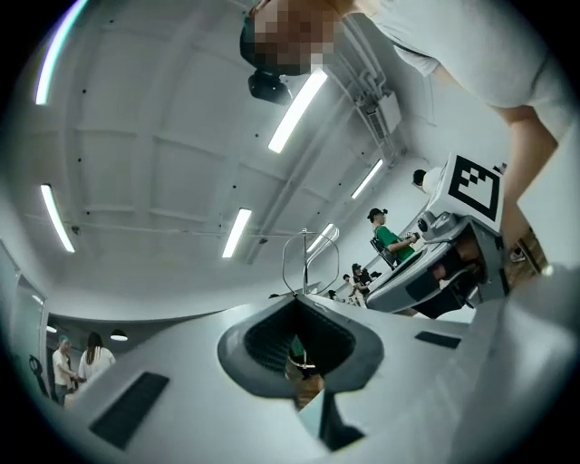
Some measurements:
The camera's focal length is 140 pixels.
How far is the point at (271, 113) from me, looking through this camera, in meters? 1.96
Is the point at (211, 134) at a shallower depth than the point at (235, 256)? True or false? True.
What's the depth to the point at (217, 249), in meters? 3.49
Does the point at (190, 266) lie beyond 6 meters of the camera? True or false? False.
